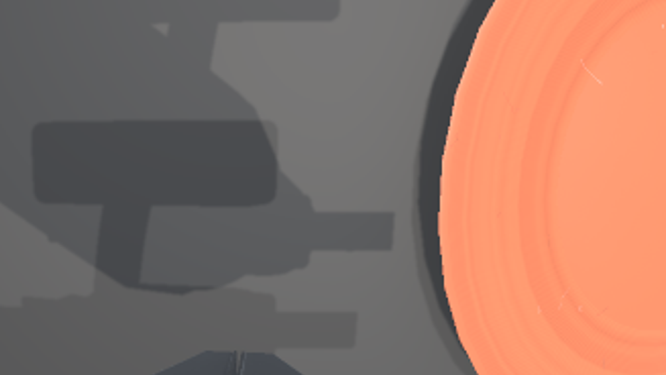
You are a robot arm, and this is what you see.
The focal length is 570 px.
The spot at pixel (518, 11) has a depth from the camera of 16.3cm.
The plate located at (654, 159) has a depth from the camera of 19.5cm.
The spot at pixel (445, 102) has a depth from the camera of 18.7cm.
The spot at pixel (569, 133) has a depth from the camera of 18.9cm.
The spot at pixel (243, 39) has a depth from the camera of 17.6cm.
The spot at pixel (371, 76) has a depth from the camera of 18.3cm.
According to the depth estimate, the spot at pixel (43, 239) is 18.5cm from the camera.
